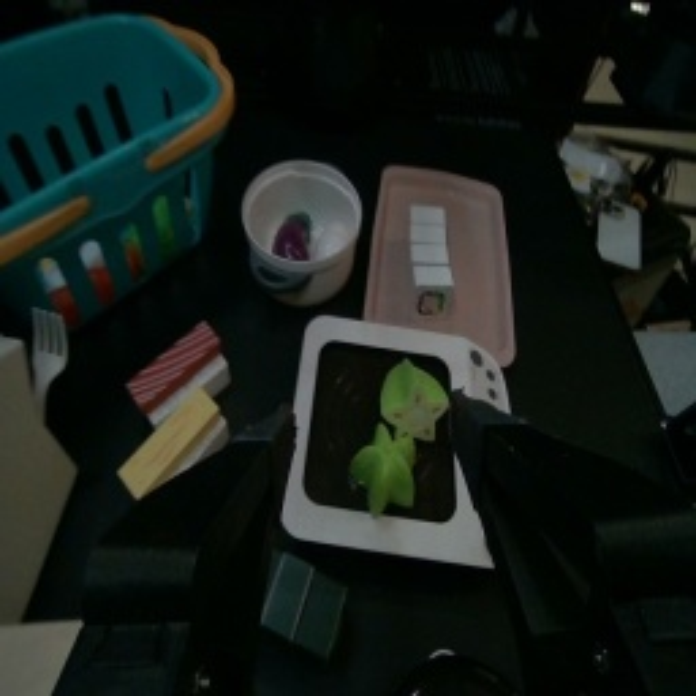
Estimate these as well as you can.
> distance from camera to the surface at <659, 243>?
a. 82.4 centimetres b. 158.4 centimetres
a
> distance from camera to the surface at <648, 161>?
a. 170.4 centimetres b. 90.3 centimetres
b
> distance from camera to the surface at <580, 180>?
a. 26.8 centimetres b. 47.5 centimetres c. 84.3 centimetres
c
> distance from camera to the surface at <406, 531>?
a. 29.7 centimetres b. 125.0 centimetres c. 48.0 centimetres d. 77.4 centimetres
a
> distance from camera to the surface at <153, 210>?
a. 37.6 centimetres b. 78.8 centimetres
a
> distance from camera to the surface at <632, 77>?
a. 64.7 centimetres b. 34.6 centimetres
a
